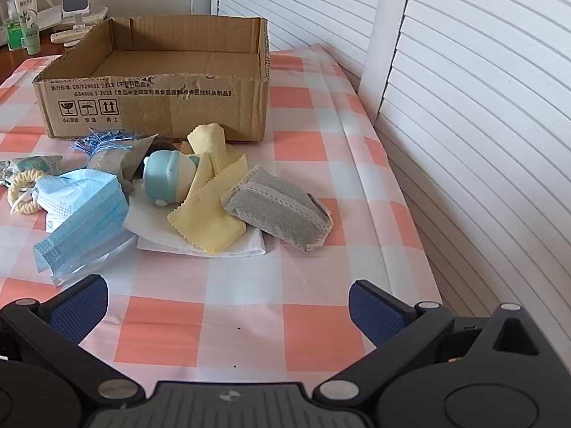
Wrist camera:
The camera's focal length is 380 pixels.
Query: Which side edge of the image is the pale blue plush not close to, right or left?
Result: right
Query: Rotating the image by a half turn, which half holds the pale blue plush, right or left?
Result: right
